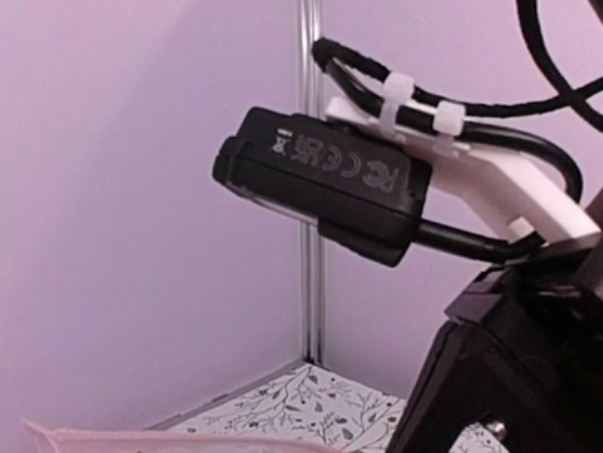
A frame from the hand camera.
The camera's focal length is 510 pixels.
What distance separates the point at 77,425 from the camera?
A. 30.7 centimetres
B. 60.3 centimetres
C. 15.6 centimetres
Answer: B. 60.3 centimetres
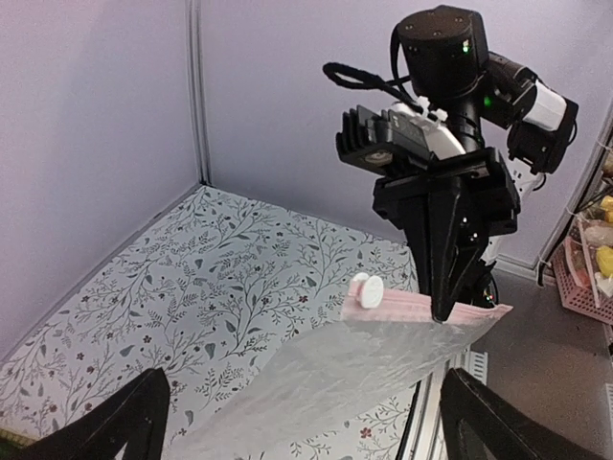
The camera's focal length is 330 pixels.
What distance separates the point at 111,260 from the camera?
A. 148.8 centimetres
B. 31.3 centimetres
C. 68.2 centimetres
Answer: C. 68.2 centimetres
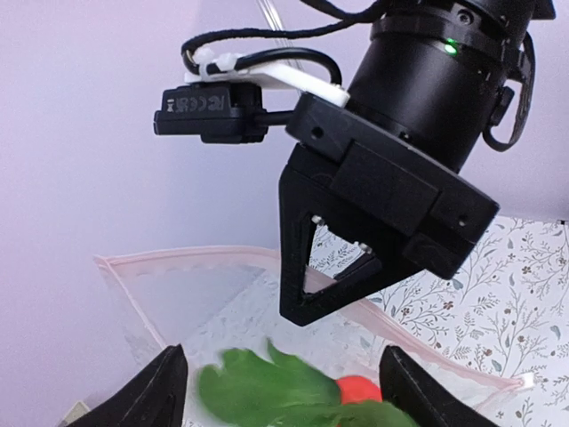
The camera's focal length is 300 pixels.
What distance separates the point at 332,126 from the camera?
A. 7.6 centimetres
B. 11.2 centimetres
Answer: A. 7.6 centimetres
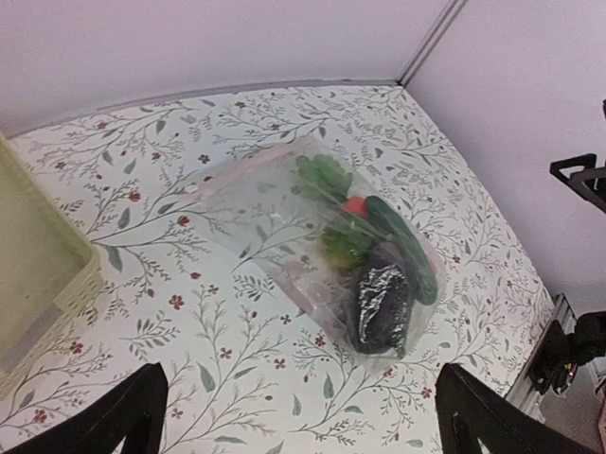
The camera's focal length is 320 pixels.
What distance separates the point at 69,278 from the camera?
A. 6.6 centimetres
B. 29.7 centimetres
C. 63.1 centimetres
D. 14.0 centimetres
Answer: B. 29.7 centimetres
